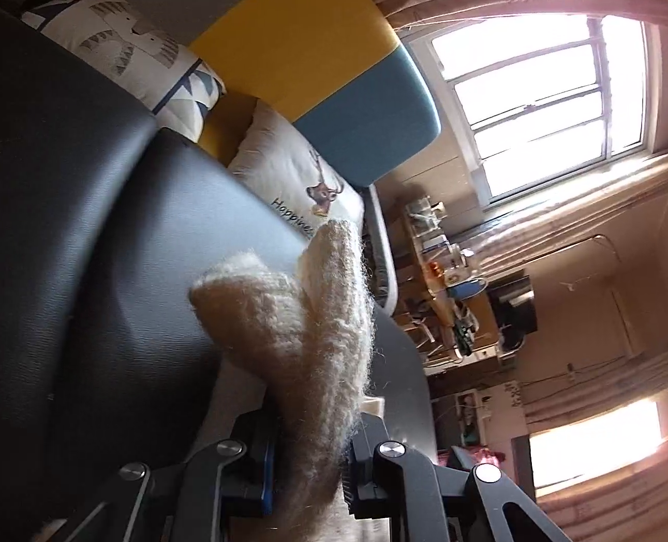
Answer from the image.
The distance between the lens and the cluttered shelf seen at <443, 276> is 1.68m.
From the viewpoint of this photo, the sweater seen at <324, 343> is 0.11m away.
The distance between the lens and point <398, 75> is 0.82m.
